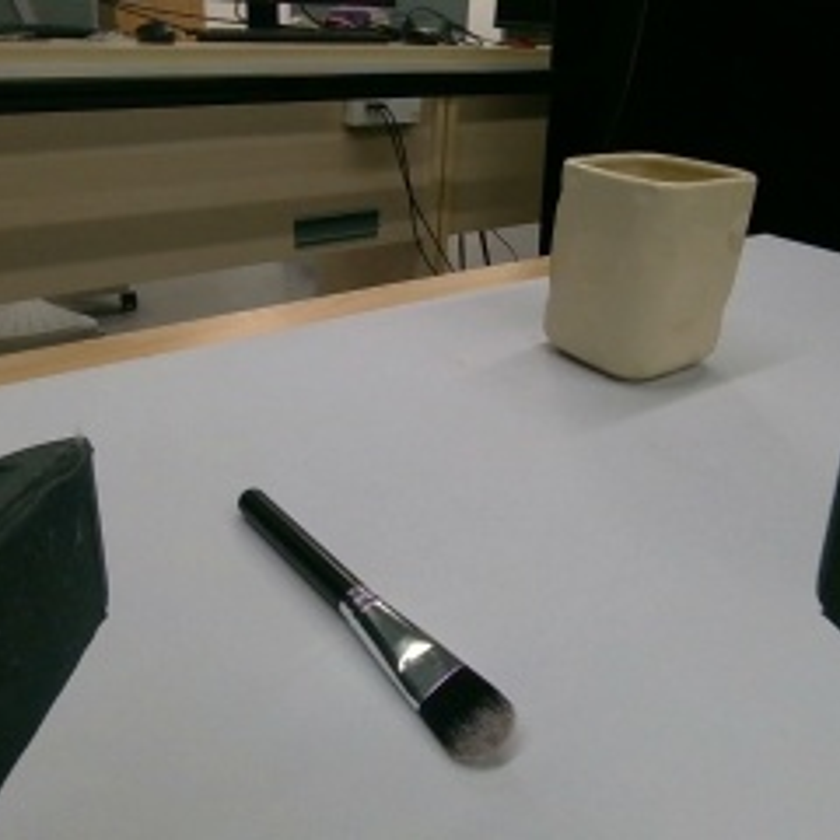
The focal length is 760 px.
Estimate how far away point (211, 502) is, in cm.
30.4
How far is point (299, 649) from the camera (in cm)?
23.5
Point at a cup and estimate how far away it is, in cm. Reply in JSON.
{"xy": [649, 264], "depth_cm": 37.8}
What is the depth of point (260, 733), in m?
0.207
